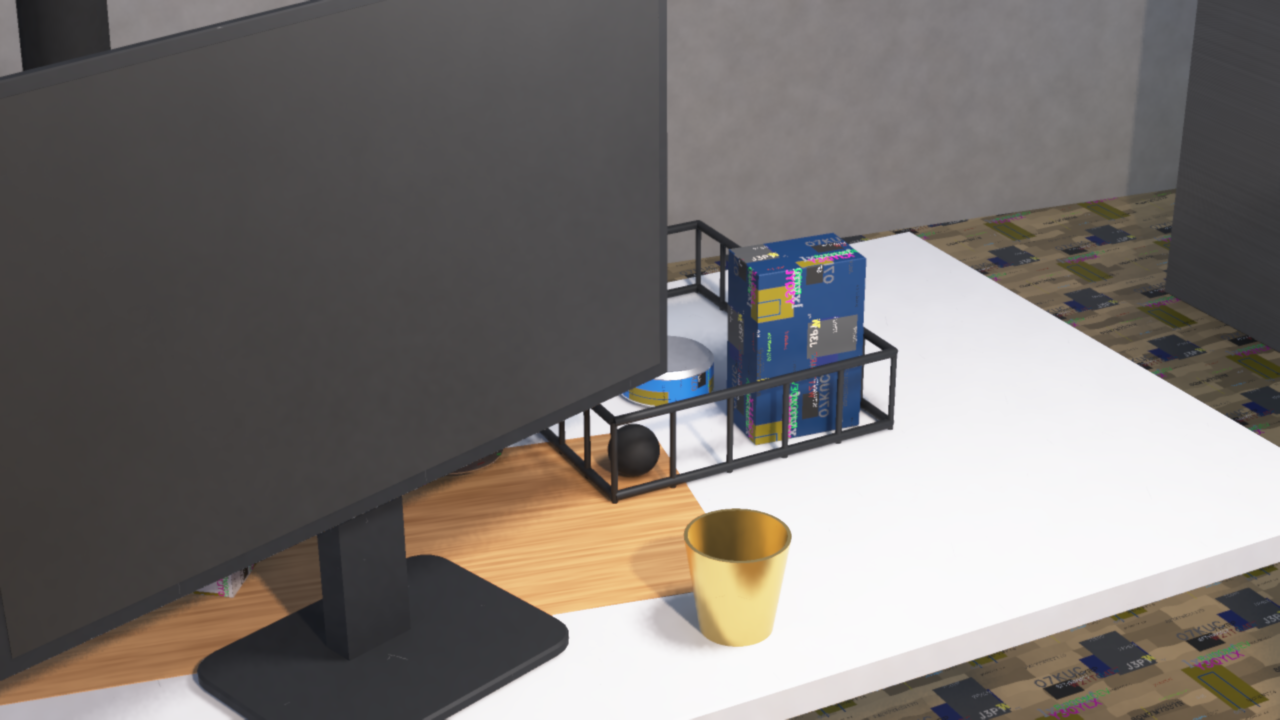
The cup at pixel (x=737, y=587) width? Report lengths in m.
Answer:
0.06 m
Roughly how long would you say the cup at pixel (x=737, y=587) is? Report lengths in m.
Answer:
0.10 m
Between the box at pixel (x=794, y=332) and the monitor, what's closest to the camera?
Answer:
The monitor
